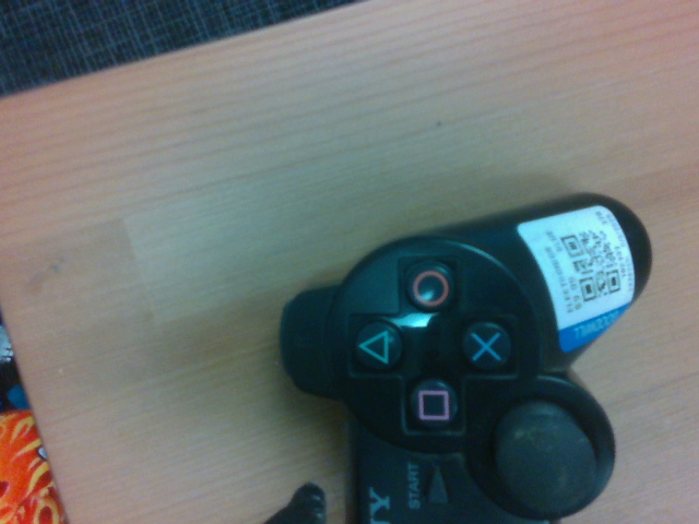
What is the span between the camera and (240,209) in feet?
0.530

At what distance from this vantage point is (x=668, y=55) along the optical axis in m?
0.169

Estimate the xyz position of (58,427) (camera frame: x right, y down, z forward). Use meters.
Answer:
(-0.070, 0.041, 0.161)

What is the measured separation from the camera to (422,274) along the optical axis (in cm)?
12.7

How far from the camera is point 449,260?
5.01 inches

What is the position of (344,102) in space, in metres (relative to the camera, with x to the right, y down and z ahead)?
(-0.002, -0.038, 0.163)

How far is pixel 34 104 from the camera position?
158 mm

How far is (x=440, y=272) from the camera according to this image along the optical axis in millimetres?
127

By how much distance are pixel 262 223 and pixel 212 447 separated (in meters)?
0.056

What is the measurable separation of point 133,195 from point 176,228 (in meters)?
0.013

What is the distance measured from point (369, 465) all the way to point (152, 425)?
6.0 cm

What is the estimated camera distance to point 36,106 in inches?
6.21

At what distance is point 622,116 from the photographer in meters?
0.168

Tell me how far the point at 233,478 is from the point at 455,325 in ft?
0.242

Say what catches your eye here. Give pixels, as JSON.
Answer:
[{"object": "gamepad", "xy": [459, 371]}]
